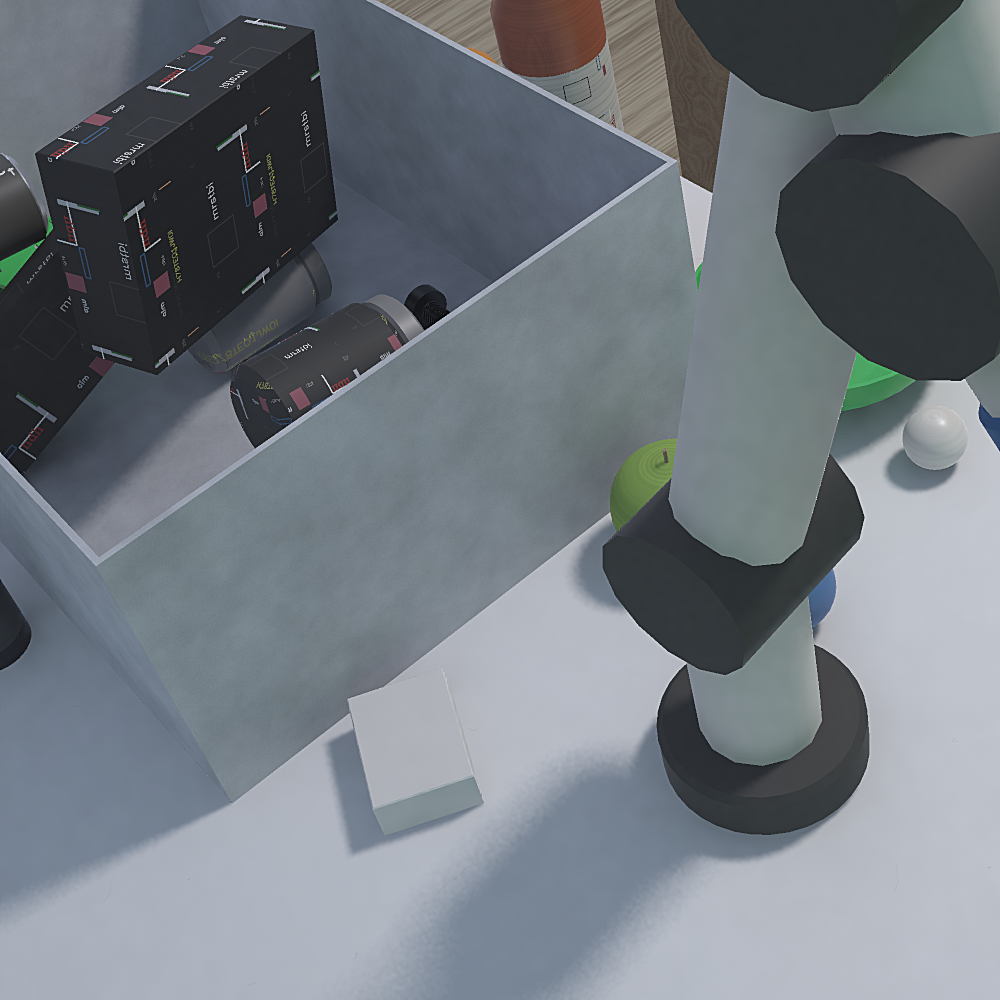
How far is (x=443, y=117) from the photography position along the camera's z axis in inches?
47.29

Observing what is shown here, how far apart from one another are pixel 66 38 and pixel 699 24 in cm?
95.3

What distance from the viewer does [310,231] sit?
4.084ft

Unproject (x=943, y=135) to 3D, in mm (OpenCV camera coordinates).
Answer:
(137, -112, 537)

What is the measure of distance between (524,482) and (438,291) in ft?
0.853

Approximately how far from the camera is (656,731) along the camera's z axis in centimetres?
100.5

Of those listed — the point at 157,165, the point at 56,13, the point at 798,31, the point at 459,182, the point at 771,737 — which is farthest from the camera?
the point at 56,13

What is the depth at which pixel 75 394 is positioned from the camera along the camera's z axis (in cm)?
123.8

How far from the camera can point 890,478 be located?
109.8 cm

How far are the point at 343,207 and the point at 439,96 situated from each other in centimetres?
23.5

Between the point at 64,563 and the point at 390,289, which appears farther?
the point at 390,289

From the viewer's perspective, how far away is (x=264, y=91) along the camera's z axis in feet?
3.770

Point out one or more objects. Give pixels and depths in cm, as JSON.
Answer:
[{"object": "ball", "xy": [935, 437], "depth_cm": 106.7}]

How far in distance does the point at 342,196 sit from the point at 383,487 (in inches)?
19.63

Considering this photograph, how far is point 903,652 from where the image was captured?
1.008 meters

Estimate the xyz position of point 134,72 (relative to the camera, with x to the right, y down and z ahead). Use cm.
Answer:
(-30.1, -35.2, 143.6)

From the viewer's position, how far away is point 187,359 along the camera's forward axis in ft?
4.307

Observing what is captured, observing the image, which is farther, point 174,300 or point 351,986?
point 174,300
